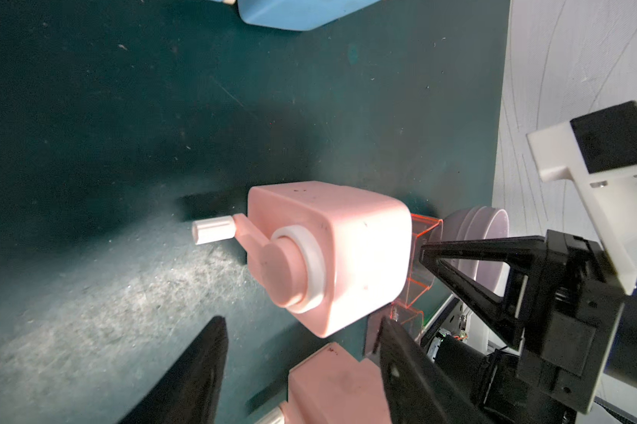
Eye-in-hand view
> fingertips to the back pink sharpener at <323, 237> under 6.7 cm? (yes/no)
yes
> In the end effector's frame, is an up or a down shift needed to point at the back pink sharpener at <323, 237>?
up
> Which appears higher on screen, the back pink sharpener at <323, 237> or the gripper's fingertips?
the back pink sharpener at <323, 237>
